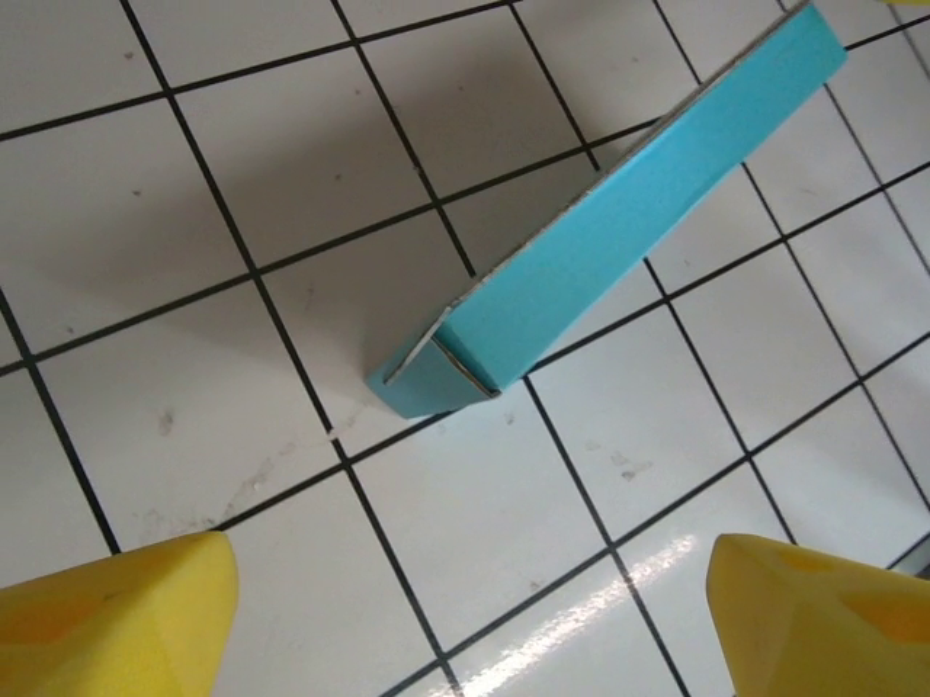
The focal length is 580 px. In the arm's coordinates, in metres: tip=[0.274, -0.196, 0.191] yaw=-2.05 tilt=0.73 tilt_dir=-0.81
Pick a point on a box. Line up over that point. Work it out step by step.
Box: at (625, 234)
Spot straight below the gripper: (357, 509)
Offset right in the picture ≈ 0.061 m
Offset up in the picture ≈ 0.084 m
Picture right, in the arm's axes = (cos(yaw), sin(yaw)) = (cos(-2.05), sin(-2.05)) = (-0.461, -0.887)
Picture up, in the arm's axes = (-sin(yaw), cos(yaw)) = (0.887, -0.461)
Move = offset right * picture right + offset up * picture up = 0.061 * (-0.461, -0.887) + 0.084 * (0.887, -0.461) = (0.046, -0.093) m
New position = tip + move = (0.274, -0.196) + (0.046, -0.093) = (0.320, -0.289) m
Distance to move = sqrt(0.046^2 + (-0.093)^2) = 0.104 m
Already lined up (within 0.02 m)? 0.104 >= 0.02, so no
